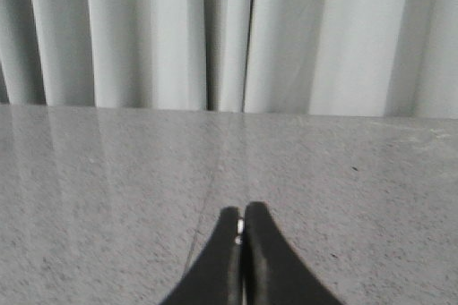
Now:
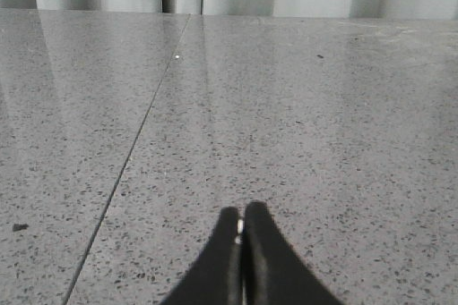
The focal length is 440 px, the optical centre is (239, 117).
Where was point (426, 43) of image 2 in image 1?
out of view
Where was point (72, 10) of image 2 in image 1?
[126, 107]
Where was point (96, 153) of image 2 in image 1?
[150, 291]
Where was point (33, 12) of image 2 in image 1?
[92, 110]
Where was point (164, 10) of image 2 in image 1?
[209, 107]
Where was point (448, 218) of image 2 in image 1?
out of view
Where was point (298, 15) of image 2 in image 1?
[334, 112]
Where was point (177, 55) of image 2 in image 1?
[220, 166]
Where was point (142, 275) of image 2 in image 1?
out of view
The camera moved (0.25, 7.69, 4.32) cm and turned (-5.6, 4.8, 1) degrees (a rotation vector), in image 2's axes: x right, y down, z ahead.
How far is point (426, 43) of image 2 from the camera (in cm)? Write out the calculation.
In image 1: out of view, so can't triangulate
Estimated depth ≈ 56.4 cm
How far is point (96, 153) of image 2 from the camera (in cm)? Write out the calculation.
In image 1: (150, 291)
Lens distortion: small
Without the rotation = (150, 291) rotated by (5.6, -4.8, -1) degrees = (117, 248)
Disparity in y = 248 - 153 = 95 px
Pixels from centre = 248 - 117 = 131 px
Depth = (focal length * move down - pixels from centre * move ahead) / disparity = (440 * 7.69 - 131 * 4.32) / 95 = (3383.6 - 565.92) / 95 = 2817.68 / 95 = 29.7 cm
